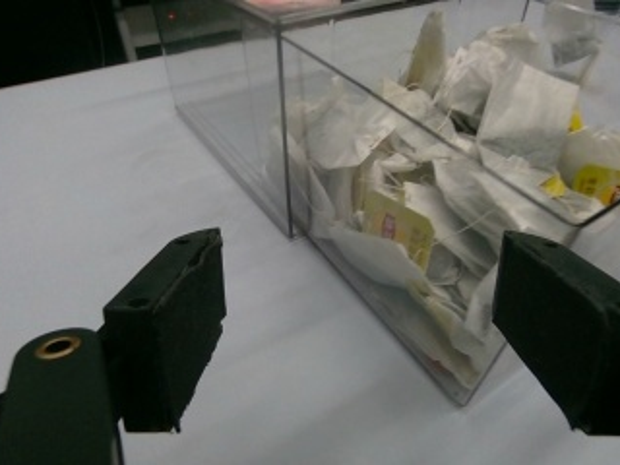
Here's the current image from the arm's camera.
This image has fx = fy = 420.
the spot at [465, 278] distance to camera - 144 millimetres
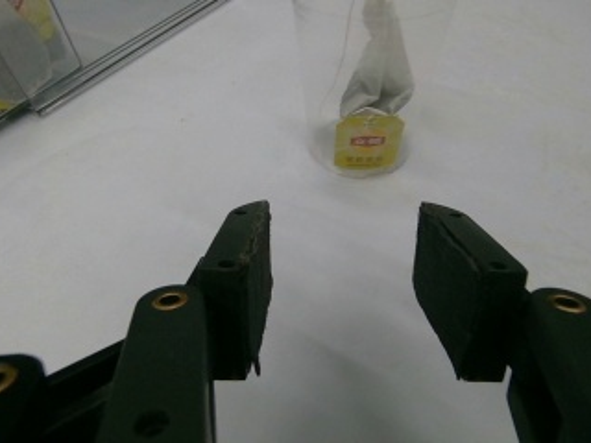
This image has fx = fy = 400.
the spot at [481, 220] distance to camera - 163 millimetres
